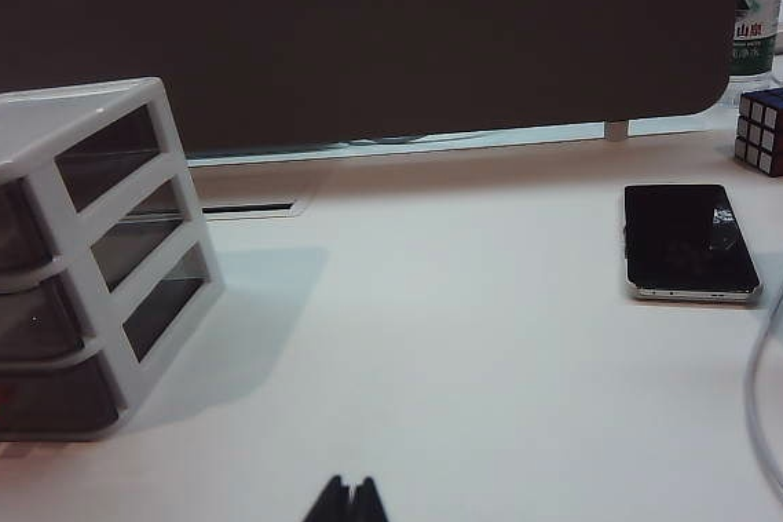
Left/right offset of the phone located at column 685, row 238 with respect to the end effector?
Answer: Probably 20 centimetres to the right.
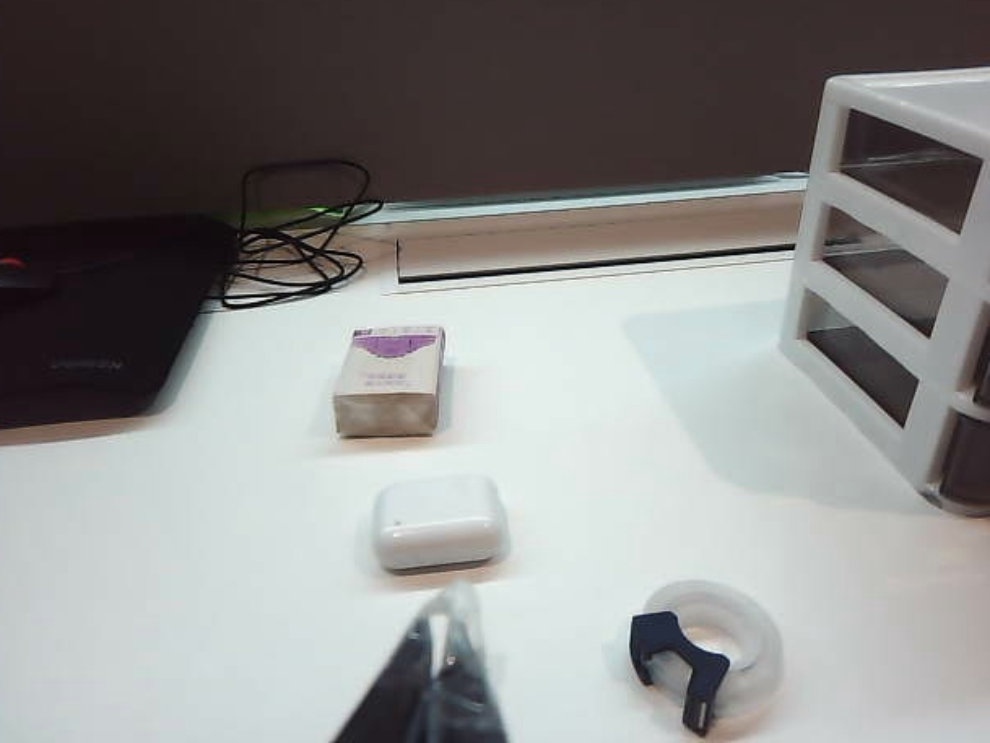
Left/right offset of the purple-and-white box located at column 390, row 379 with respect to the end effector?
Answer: Probably 6 centimetres to the left.
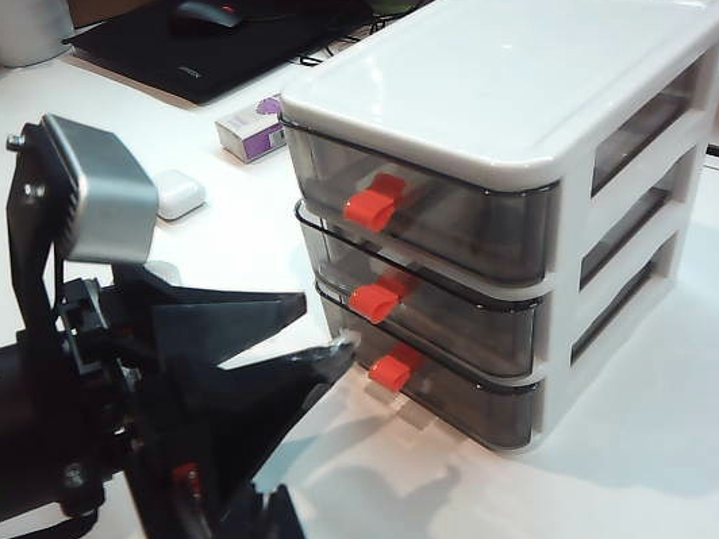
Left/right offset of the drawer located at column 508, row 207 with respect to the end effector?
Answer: Probably 7 centimetres to the right.
